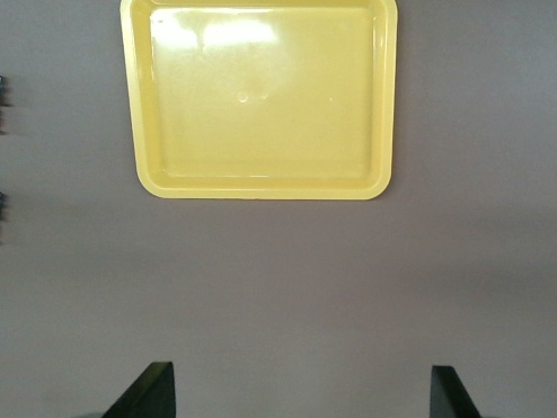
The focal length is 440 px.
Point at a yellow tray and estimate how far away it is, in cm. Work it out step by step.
Pixel: (264, 185)
Opposite edges: (127, 90), (395, 90)
Apparent size = 395 - 127 = 268 px
Actual size ~ 33.5 cm
Depth = focal length * actual size / apparent size = 440 * 33.5 / 268 = 55.0 cm
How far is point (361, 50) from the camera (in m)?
0.551
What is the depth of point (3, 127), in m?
0.584
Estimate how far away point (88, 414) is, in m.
0.697
